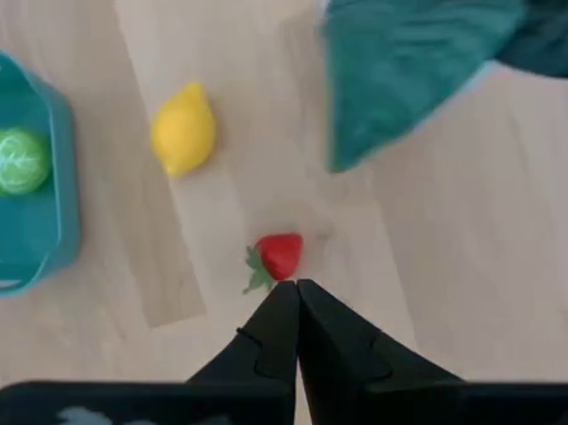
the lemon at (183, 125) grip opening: 45 millimetres
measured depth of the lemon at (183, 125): 259 millimetres
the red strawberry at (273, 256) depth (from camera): 264 millimetres
